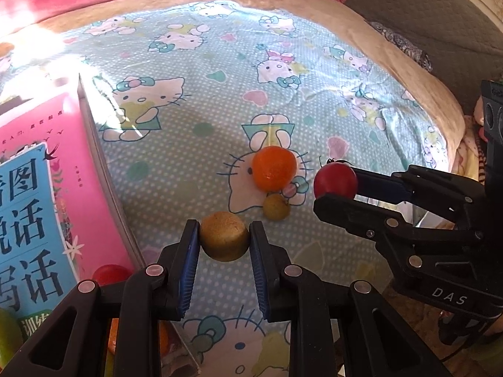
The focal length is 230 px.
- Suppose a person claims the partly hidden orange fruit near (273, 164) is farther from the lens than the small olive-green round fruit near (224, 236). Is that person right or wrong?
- right
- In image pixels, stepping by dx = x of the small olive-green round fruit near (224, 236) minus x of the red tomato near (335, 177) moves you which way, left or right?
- left
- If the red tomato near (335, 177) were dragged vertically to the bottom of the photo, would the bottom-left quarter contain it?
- no
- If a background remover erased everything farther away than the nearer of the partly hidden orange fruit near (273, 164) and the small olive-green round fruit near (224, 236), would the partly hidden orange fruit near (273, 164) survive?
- no
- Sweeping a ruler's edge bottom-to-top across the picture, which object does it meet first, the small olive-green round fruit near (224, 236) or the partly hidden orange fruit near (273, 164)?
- the small olive-green round fruit
